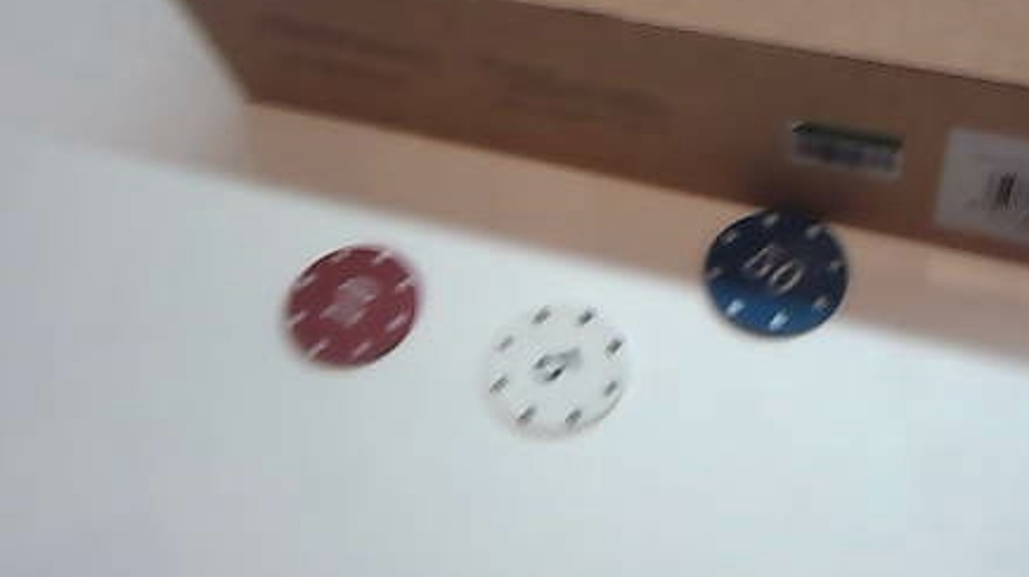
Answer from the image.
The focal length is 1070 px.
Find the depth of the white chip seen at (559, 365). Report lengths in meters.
Looks like 0.283 m.
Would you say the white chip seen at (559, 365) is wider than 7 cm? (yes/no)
no
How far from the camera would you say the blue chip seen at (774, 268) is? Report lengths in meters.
It's 0.289 m away.
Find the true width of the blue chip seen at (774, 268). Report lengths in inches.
About 1.5 in.
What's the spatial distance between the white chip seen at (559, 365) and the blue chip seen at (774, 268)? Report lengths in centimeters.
Somewhere around 6.3 cm.
